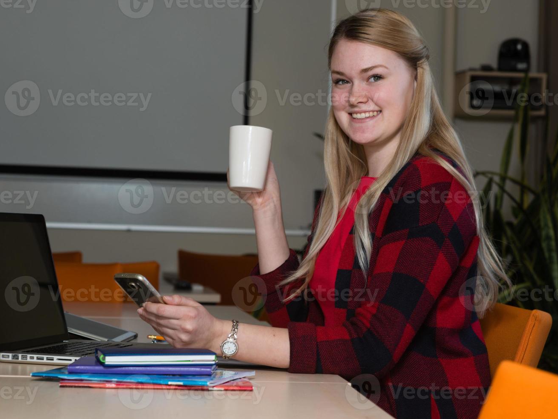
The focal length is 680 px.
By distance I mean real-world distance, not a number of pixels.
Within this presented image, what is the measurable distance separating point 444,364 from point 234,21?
388cm

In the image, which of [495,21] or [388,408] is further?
[495,21]

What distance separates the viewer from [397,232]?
1.27 meters

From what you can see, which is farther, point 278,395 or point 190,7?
point 190,7

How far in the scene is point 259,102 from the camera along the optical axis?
4.81 metres

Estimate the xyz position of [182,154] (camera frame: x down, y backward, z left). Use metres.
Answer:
(-0.38, -4.77, 0.67)

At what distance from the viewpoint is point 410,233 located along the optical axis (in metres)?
1.25

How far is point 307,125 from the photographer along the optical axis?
4.84 m

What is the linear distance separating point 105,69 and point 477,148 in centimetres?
266

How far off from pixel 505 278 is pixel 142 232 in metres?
3.59

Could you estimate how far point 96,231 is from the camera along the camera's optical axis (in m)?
4.61

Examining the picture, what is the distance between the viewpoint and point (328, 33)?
4793 millimetres

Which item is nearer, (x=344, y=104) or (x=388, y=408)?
(x=388, y=408)

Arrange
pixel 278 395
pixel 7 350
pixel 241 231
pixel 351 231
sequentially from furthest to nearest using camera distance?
pixel 241 231 → pixel 351 231 → pixel 7 350 → pixel 278 395

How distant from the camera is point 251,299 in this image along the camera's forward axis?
3.13 m

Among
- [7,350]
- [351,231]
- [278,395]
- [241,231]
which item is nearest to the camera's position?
[278,395]

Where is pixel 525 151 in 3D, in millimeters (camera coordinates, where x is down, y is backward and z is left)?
(-279, -3327, -1197)

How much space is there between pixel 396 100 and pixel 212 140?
11.1 ft

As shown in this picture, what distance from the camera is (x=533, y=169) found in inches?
188

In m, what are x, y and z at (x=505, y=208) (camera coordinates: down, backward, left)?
(-0.01, -4.72, -1.56)

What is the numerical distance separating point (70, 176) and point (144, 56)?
967 millimetres

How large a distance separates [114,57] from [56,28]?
1.39 feet

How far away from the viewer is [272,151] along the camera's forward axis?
481 cm
